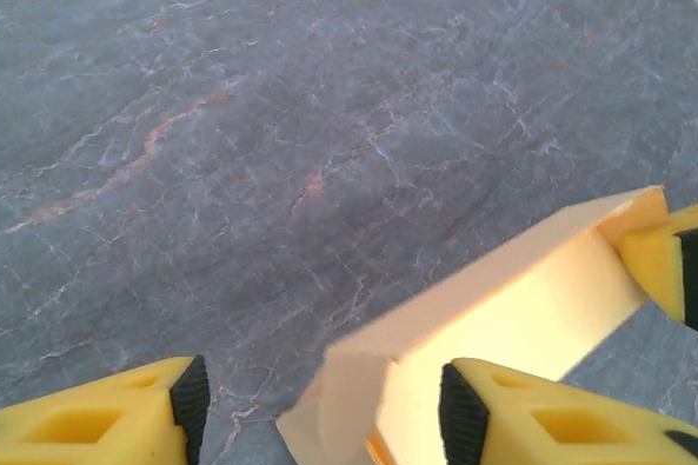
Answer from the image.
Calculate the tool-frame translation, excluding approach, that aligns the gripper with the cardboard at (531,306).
right 3.1 inches / down 1.5 inches
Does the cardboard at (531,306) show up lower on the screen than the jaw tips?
no
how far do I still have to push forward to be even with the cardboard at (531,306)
roughly 2.9 inches
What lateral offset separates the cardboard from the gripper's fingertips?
right 3.1 inches
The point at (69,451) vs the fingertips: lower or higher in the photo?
lower
